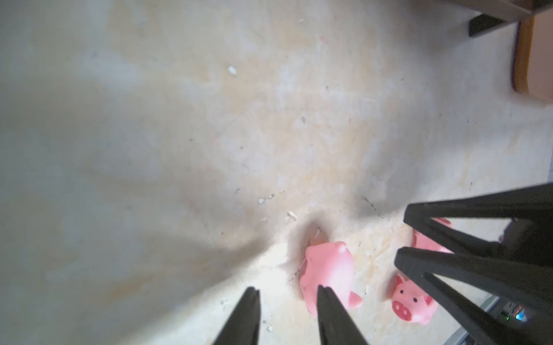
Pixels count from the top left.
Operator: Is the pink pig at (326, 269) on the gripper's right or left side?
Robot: Right
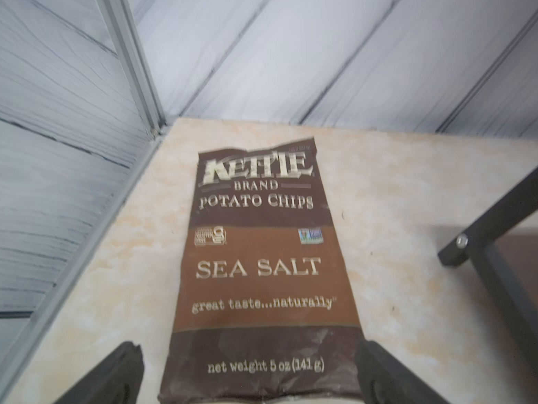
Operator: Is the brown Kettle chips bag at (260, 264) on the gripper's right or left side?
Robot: Right
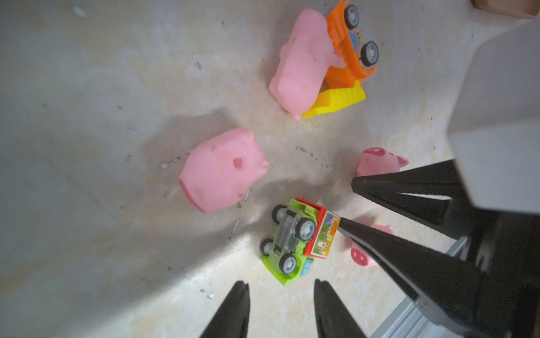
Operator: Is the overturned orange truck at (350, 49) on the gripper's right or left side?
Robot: Right
